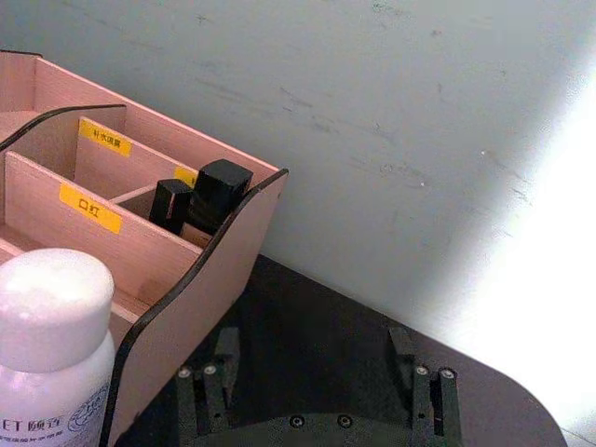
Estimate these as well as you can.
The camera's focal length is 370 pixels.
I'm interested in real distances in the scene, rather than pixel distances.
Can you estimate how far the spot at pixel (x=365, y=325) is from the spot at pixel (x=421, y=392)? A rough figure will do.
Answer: about 27 cm
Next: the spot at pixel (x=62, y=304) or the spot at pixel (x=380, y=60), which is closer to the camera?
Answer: the spot at pixel (x=62, y=304)
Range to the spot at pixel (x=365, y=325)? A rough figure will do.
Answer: about 39 cm
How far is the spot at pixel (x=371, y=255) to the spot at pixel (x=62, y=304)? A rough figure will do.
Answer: about 35 cm
